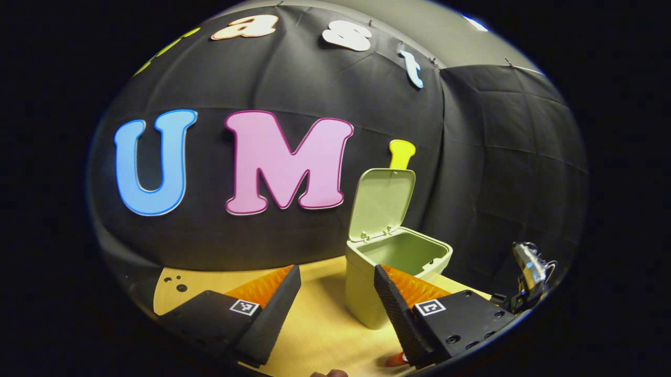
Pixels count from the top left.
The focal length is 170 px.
[request] Does the surface at <290, 146> appear closer to the camera than the surface at <327, 190> in this picture?
[reply] Yes
[request] Quick one: depth of the surface at <342, 223> in inches?
[reply] ~22.8 inches
[request] What's the distance between the surface at <378, 250> and the surface at <458, 262> in inches?
[reply] ~26.4 inches
[request] How far is the surface at <327, 190> away from the surface at <342, 223> in inches?
[reply] ~6.0 inches
